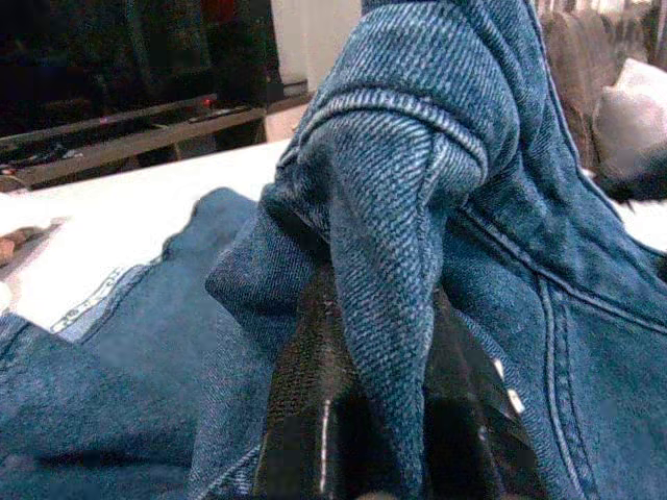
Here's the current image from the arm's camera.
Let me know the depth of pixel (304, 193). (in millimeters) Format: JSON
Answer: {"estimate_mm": 86}
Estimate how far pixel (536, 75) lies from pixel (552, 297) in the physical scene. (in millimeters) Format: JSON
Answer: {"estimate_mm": 65}
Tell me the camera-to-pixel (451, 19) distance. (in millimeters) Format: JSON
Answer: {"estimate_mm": 69}
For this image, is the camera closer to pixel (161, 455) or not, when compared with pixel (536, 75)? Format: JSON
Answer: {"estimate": false}
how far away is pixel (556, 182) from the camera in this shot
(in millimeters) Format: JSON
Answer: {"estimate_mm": 112}
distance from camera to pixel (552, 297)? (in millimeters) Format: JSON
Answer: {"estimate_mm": 123}
